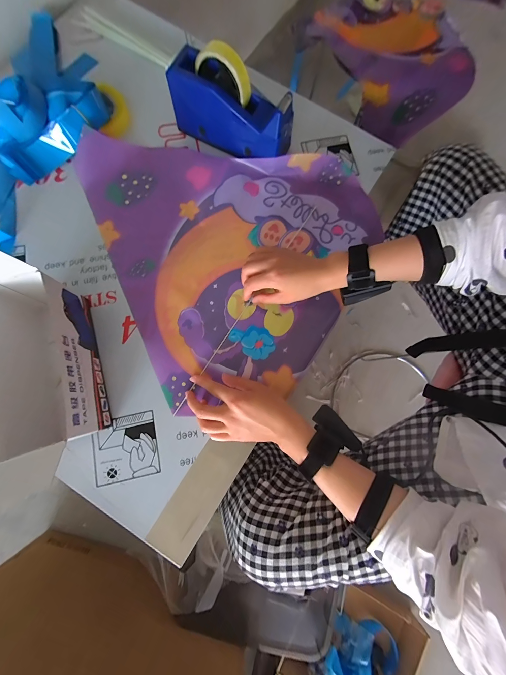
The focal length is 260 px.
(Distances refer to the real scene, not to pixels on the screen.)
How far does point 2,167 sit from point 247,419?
0.600m

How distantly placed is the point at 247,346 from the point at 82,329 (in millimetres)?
246

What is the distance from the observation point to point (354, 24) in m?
0.626

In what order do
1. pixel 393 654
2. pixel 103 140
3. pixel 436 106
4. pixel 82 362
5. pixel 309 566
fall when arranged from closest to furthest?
pixel 309 566
pixel 82 362
pixel 103 140
pixel 436 106
pixel 393 654

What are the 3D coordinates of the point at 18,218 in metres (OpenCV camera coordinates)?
(-0.411, -0.208, 0.448)

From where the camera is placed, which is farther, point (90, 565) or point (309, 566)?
point (90, 565)

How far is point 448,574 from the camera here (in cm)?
23.4

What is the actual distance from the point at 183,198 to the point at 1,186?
1.030 feet

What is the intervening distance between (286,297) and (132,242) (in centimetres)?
28.7

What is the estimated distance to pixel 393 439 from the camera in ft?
1.187

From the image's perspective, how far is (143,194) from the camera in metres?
0.465

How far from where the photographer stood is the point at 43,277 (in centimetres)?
32.7

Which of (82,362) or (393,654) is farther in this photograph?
(393,654)

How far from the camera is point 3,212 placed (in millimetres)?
445

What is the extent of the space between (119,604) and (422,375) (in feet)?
3.339

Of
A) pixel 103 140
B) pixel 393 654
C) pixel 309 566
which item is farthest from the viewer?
pixel 393 654

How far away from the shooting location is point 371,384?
0.871 m

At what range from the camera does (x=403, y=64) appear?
61.5 cm

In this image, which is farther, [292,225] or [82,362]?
[292,225]

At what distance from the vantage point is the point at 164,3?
4.211ft

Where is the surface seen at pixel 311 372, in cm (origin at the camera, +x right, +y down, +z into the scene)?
(19.8, 11.9, 86.5)

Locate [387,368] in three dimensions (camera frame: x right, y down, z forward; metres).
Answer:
(0.462, 0.104, 0.875)

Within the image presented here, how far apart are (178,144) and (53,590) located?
96.1cm
